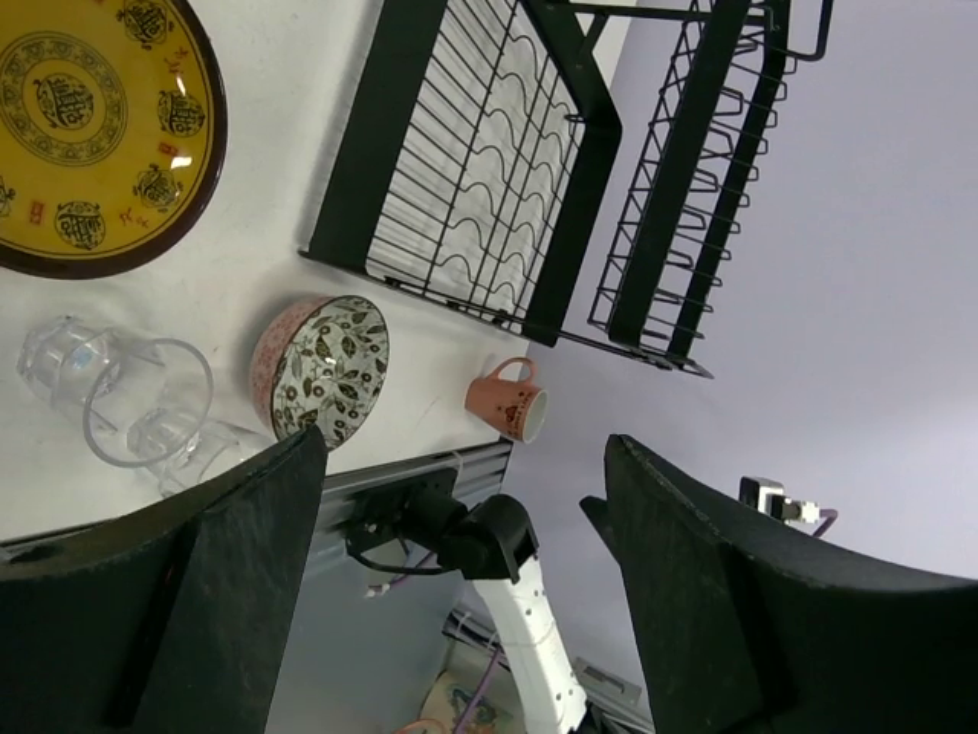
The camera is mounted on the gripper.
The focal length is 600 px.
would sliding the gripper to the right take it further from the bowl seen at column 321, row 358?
Yes
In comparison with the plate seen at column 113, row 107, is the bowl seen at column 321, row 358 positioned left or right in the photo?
Right
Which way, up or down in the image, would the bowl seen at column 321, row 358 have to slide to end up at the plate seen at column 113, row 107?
Up
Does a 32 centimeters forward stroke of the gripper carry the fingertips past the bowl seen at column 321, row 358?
Yes
